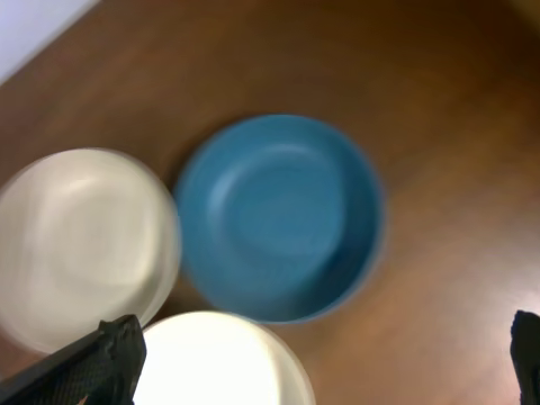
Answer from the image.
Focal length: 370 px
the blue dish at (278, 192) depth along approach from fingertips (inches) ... 12
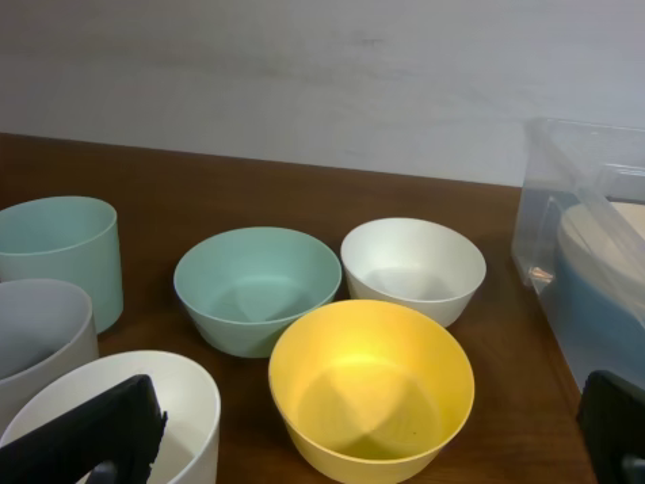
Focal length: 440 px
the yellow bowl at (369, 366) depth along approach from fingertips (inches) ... 7
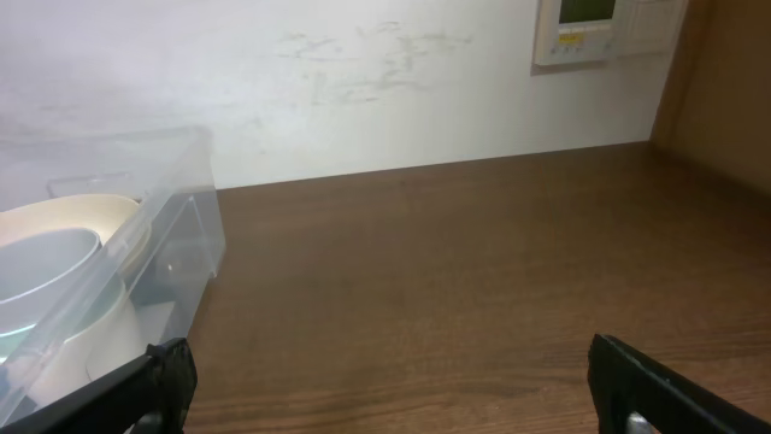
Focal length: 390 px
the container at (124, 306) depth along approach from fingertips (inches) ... 4
